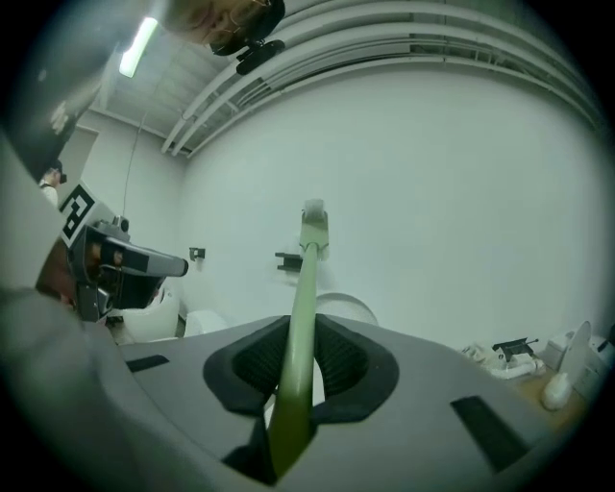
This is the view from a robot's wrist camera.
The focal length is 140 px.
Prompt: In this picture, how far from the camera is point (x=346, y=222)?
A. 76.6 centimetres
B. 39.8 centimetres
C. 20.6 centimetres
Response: A

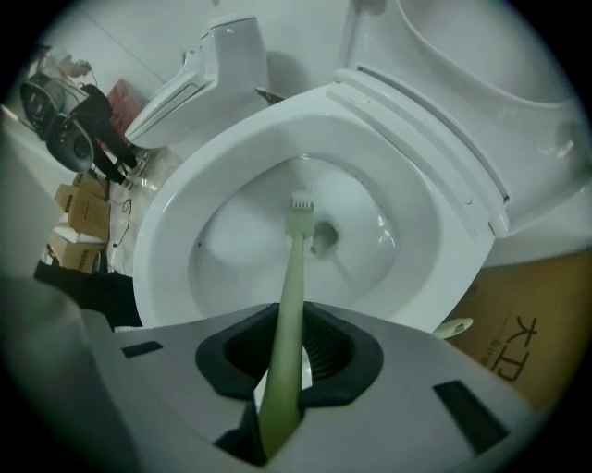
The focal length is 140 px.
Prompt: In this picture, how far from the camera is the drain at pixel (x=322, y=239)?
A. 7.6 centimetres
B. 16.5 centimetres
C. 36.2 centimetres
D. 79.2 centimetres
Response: C

